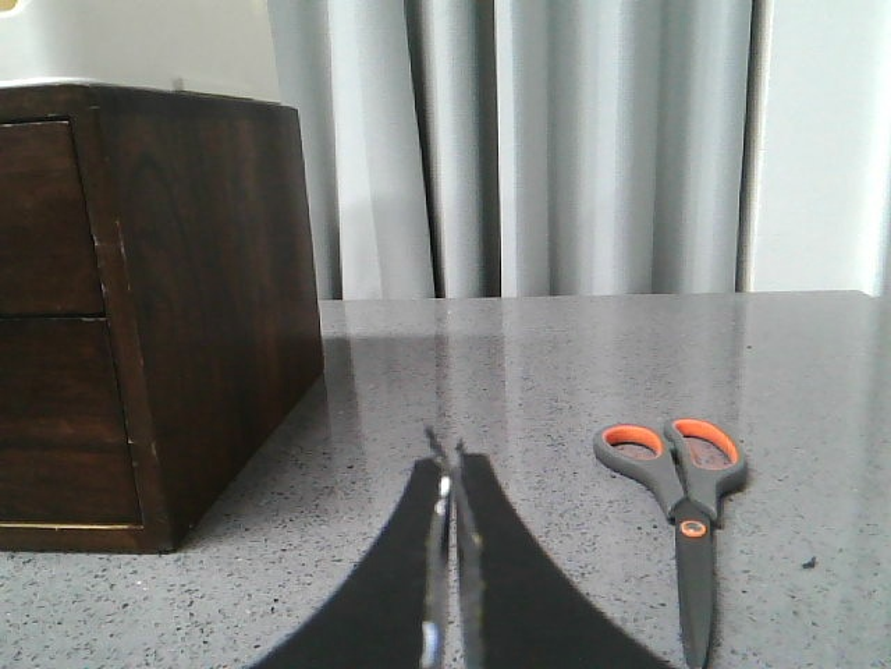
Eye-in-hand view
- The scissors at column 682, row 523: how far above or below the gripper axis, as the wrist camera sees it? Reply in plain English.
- I'd say 12.4 cm down.
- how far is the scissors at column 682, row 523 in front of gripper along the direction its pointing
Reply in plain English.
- It's 15.8 cm.
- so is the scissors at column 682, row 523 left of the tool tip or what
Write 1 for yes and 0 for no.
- 0
